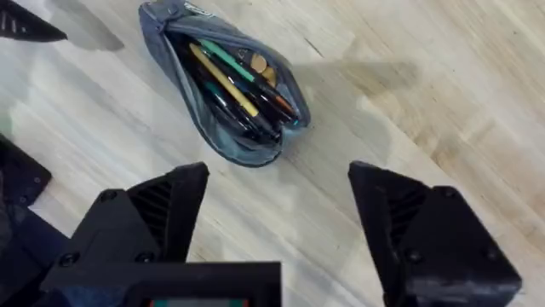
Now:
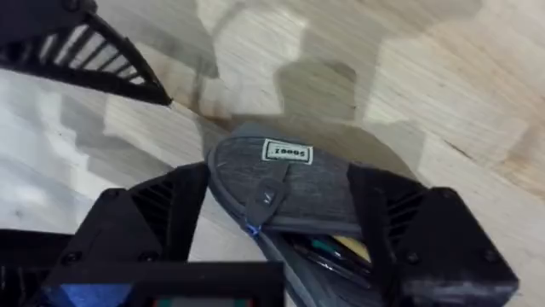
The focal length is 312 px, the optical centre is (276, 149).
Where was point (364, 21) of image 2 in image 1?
out of view
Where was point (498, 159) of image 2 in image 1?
[337, 57]
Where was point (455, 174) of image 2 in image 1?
[310, 64]
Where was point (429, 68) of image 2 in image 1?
out of view
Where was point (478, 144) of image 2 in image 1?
[325, 45]
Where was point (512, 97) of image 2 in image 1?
[345, 15]
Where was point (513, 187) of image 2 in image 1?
[345, 80]
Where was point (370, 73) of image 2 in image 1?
out of view
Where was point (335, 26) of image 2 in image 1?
out of view
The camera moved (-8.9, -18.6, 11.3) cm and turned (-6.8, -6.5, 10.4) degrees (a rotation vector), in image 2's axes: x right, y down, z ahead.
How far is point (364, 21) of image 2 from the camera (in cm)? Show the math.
Match in image 1: out of view, so can't triangulate
Depth: about 23.2 cm
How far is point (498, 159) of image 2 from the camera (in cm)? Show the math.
Match in image 1: (337, 57)
Lens distortion: small
Without the rotation = (337, 57) rotated by (6.8, 6.5, -10.4) degrees = (356, -2)
Disparity in y = -2 - 159 = -161 px
Pixels from centre = -2 - 149 = -151 px
Depth = (focal length * move down - pixels from centre * move ahead) / disparity = (312 * (-18.6) - (-151) * 11.3) / (-161) = (-5803.2 - (-1706.3)) / (-161) = -4096.9 / (-161) = 25.4 cm
